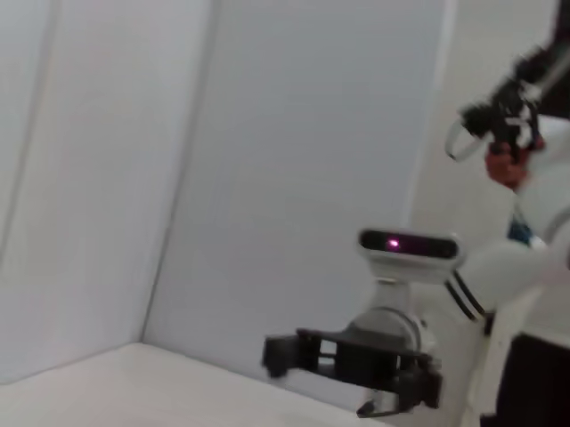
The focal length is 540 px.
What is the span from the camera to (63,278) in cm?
67.0

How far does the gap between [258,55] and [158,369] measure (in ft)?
1.718

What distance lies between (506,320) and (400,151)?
108.7 cm

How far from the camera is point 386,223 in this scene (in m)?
0.841

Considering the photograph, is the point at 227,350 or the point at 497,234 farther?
the point at 497,234

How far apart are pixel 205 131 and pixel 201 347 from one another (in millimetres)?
360

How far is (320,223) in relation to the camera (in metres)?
0.862

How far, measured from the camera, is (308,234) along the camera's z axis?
2.838 feet

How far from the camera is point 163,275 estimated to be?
91.3cm

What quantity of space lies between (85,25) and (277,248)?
43.0 centimetres

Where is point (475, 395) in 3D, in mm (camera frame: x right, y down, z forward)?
(600, 553, 1680)

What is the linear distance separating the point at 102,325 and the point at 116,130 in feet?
0.930

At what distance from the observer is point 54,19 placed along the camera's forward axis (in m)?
0.568

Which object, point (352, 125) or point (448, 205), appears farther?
point (448, 205)

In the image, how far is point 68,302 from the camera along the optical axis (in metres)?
0.690

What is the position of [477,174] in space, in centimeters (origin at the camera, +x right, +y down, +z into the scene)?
(64.0, -13.2, 176.3)

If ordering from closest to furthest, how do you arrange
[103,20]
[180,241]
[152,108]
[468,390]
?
[103,20] → [152,108] → [180,241] → [468,390]

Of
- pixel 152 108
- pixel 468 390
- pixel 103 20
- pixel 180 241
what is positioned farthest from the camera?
pixel 468 390

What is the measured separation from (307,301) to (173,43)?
17.55 inches

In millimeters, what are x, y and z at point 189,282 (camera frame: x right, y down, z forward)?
(-150, 112, 903)

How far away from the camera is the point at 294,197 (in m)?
0.873

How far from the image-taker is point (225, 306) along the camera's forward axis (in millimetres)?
888
